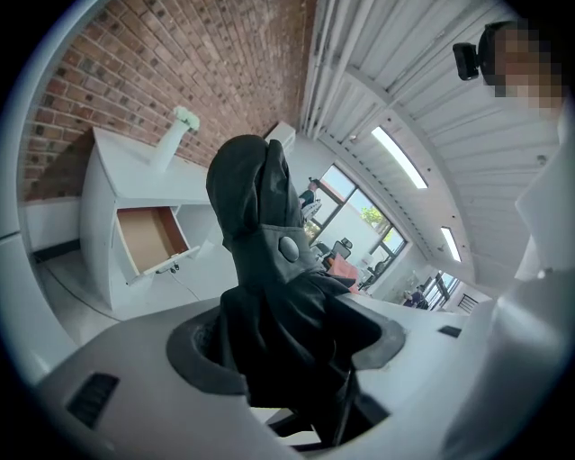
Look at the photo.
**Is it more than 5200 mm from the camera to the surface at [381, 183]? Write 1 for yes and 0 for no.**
0

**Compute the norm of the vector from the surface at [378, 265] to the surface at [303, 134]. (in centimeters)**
372.0 cm

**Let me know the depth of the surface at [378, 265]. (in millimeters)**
3009 mm

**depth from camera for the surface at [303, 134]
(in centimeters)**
285.0 cm

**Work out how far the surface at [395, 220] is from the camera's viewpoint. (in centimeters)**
328.6 cm

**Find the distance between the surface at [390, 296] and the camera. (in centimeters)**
351.8 cm

